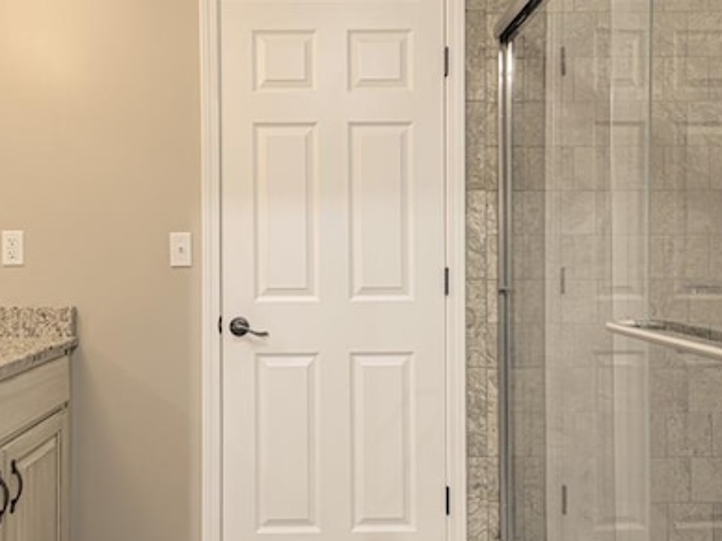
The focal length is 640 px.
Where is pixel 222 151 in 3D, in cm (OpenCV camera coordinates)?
(-48, -41, 218)

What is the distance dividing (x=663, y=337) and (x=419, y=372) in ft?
3.56

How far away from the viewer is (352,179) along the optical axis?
86.7 inches

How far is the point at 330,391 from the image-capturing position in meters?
2.24

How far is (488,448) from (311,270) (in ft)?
2.83

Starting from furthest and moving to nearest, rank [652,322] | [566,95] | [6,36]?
[6,36]
[566,95]
[652,322]

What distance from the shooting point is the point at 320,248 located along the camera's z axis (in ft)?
7.27

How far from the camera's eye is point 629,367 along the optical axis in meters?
1.52

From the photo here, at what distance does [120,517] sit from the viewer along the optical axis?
2.21 m

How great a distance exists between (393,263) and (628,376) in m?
0.91

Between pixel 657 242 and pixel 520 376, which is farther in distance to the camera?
pixel 520 376

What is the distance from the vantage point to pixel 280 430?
224 cm

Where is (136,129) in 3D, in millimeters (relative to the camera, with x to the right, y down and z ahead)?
(-767, -484, 2167)

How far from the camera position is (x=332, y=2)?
217 cm

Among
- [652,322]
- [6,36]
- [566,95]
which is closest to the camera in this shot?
[652,322]

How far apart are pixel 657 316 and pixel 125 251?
165cm

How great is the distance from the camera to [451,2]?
2.18 metres

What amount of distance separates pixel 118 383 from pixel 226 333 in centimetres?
41

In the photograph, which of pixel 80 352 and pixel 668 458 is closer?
pixel 668 458

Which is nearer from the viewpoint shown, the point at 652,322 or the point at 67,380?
the point at 652,322

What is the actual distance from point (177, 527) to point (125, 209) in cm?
110

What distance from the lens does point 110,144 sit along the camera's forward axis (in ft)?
7.11

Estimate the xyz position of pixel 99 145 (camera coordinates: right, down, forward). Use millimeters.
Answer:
(-894, -427, 2167)
